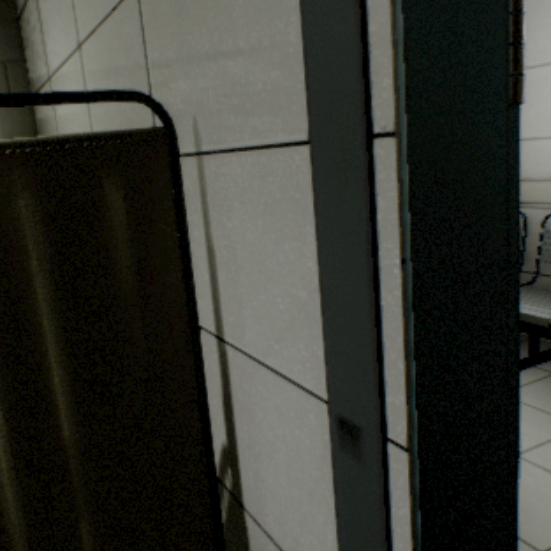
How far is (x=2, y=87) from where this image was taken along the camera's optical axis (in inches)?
138

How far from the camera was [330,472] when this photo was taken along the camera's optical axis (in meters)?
1.15

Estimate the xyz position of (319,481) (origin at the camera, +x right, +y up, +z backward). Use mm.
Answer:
(81, -426, -1189)

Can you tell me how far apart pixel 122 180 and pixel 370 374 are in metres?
0.71

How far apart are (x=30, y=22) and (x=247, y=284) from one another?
8.90 ft

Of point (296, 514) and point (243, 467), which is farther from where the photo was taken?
point (243, 467)

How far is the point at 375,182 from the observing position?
87cm

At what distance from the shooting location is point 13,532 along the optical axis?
1.19 meters

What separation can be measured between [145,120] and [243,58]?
0.67m

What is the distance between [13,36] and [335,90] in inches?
135

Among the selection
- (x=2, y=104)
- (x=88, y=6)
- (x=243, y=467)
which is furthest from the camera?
(x=88, y=6)

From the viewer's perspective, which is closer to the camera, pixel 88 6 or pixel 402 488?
pixel 402 488

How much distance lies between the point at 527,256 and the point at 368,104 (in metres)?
4.01

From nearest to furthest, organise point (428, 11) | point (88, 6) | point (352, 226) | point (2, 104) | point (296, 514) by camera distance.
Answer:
1. point (428, 11)
2. point (352, 226)
3. point (2, 104)
4. point (296, 514)
5. point (88, 6)

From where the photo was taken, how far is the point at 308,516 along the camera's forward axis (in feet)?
4.13

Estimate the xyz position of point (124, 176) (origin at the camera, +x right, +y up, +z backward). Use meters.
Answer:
(-0.36, 0.23, -1.27)

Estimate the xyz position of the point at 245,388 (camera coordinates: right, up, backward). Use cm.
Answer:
(-9, -28, -143)

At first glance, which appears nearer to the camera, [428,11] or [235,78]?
[428,11]

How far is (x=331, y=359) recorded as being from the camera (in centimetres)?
104

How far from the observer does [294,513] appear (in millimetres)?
1316

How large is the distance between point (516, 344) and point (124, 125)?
142 cm

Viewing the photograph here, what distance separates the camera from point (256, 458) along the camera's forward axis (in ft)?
4.76

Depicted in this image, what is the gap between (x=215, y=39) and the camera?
122 cm
